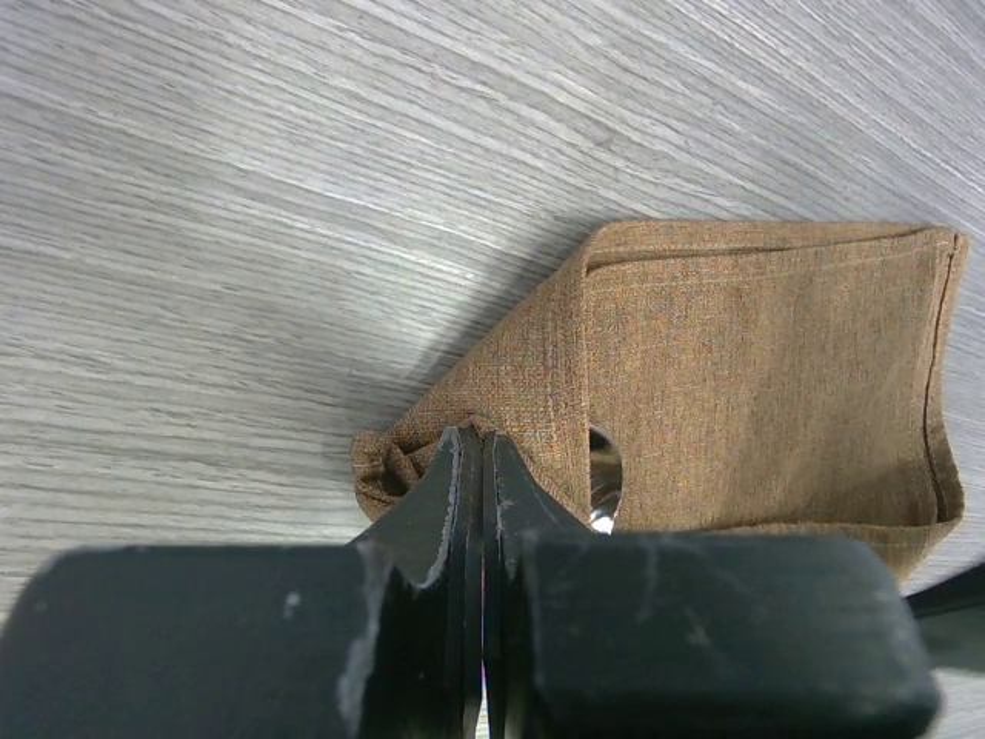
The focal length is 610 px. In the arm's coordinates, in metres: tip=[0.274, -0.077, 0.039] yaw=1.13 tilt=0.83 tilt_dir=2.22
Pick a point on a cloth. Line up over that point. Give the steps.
Cloth: at (754, 362)
Going straight down, the gripper lands at: (450, 429)
Error right in the image: about 0.130 m
Error up in the image: about 0.010 m
Image right, in the arm's axes = (cos(yaw), sin(yaw)) = (cos(1.13), sin(1.13)) = (0.427, 0.904)
Image up, in the arm's axes = (-sin(yaw), cos(yaw)) = (-0.904, 0.427)
Move = error right * image right + error up * image up = 0.130 * (0.427, 0.904) + 0.010 * (-0.904, 0.427) = (0.046, 0.122) m
Target = tip + move = (0.274, -0.077) + (0.046, 0.122) = (0.320, 0.045) m
Distance to move = sqrt(0.046^2 + 0.122^2) = 0.130 m
Already lined up (within 0.02 m)? 0.130 >= 0.02, so no
